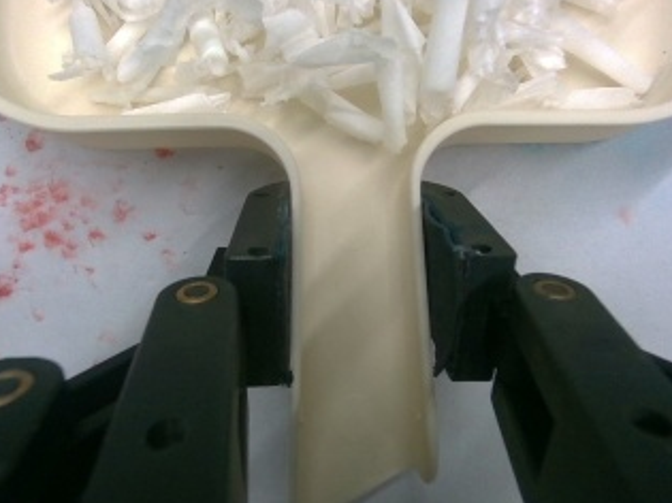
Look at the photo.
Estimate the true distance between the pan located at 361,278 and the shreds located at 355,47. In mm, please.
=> 48
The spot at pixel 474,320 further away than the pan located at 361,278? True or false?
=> false
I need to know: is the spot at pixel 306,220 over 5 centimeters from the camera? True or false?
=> true
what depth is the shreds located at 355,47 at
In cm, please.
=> 10
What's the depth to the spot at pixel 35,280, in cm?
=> 11
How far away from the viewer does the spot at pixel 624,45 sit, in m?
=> 0.11
